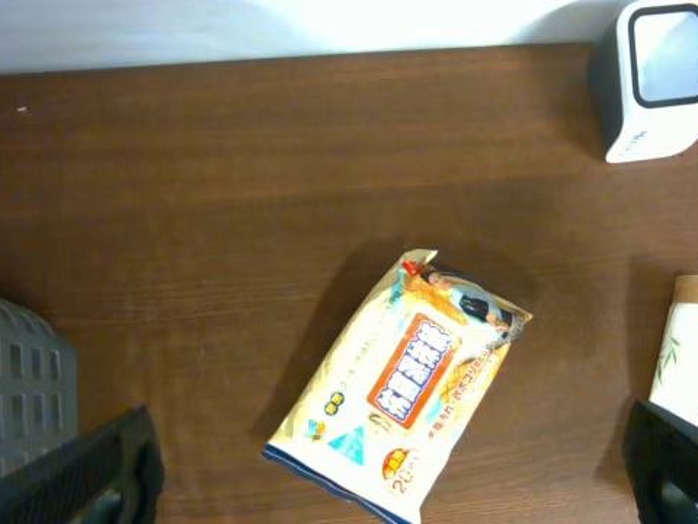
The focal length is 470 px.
- Please report the left/right offset of the grey slotted basket at (0, 357) from the gripper.
- Close to 256 mm left.
- Along the approach axis, how far is the grey slotted basket at (0, 357) ahead of the jaws?
- 174 mm ahead.
